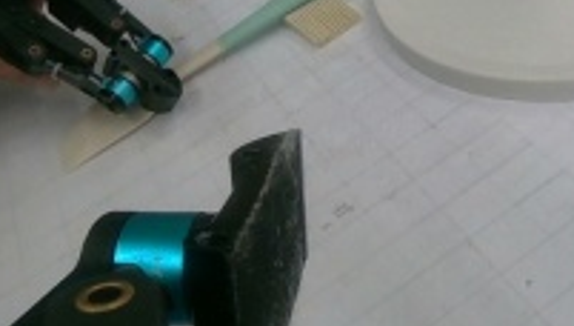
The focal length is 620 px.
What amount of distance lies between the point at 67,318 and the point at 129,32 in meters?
0.286

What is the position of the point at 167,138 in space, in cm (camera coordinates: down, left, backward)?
(-1.3, 6.0, -33.5)

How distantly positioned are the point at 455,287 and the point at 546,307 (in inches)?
1.29

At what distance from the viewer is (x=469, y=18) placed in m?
0.291

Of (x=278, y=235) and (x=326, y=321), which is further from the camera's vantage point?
(x=326, y=321)

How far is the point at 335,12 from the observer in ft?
1.132

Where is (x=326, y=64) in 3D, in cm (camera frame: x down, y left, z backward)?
(-5.2, -2.2, -32.6)

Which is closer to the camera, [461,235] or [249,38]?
[461,235]

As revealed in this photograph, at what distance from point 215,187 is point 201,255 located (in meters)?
0.225

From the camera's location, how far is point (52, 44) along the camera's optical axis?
31.4cm

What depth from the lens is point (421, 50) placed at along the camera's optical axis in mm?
290

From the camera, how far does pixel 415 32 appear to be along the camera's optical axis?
300 mm

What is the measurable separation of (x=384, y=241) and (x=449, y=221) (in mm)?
27

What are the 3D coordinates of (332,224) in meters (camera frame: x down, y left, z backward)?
(0.025, -0.020, -0.257)

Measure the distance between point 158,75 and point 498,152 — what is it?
0.575ft

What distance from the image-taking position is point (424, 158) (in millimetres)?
261

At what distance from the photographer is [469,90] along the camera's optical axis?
0.897 ft

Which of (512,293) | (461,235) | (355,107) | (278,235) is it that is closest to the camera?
(278,235)

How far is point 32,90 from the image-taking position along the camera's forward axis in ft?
1.376

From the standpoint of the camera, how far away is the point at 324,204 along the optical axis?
26.6 centimetres

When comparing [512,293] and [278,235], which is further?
[512,293]

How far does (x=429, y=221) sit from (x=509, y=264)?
1.46 inches

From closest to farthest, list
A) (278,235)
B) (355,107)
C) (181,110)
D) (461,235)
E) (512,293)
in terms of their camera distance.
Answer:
(278,235), (512,293), (461,235), (355,107), (181,110)
